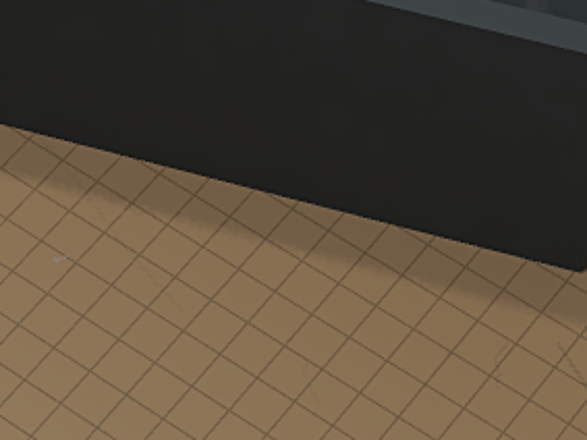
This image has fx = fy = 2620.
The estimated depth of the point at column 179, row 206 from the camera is 23 inches.
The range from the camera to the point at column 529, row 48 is 20 inches.
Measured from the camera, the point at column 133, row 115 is 23 inches away.
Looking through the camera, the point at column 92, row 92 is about 23 inches away.
